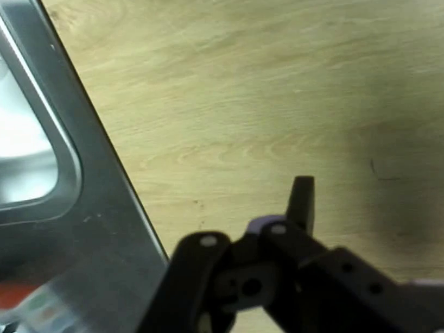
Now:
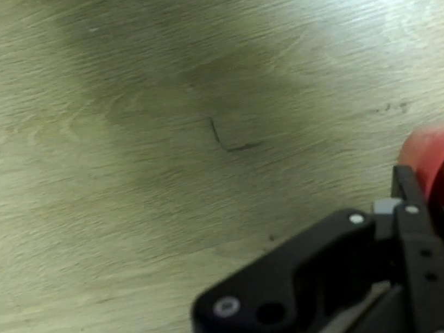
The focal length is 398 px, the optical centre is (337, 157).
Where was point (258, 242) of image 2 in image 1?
[389, 235]
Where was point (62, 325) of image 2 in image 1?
hidden
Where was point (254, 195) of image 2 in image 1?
[392, 208]
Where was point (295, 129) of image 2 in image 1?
[430, 173]
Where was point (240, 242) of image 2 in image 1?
[377, 233]
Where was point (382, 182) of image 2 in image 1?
out of view
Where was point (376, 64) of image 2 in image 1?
out of view
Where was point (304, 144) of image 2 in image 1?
[434, 183]
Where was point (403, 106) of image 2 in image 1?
out of view
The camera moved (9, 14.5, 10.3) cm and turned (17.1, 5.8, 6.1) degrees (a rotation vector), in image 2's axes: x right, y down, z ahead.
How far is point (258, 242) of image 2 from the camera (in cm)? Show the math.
Match in image 1: (389, 235)
Lens distortion: small
With the camera's turn undone = (389, 235) rotated by (-17.1, -5.8, -6.1) degrees = (367, 364)
Disparity in y = 364 - 242 = 122 px
Pixels from centre = 364 - 157 = 207 px
Depth = (focal length · move down - pixels from centre · move ahead) / disparity = (398 · 14.5 - 207 · 10.3) / 122 = (5771 - 2132.1) / 122 = 3638.9 / 122 = 29.8 cm
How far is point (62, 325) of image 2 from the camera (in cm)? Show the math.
Match in image 1: hidden, so can't triangulate
Depth ≈ 32.7 cm
